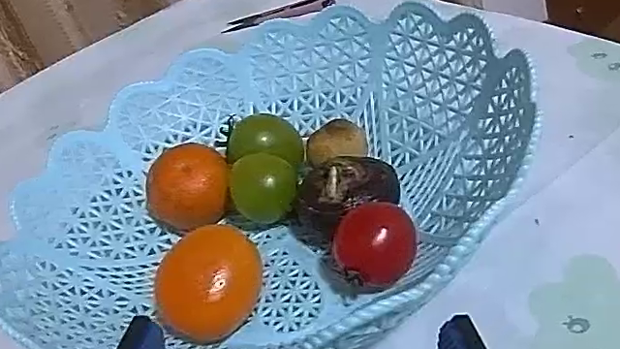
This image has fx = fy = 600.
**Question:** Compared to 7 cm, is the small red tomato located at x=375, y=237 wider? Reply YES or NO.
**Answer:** NO

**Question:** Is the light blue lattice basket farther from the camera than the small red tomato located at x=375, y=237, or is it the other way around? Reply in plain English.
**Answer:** Checking the light blue lattice basket against the small red tomato located at x=375, y=237, the farther from the camera turns out to be the light blue lattice basket.

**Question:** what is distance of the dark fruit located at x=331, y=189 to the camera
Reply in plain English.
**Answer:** The range from the camera to the dark fruit located at x=331, y=189 is 21.9 cm.

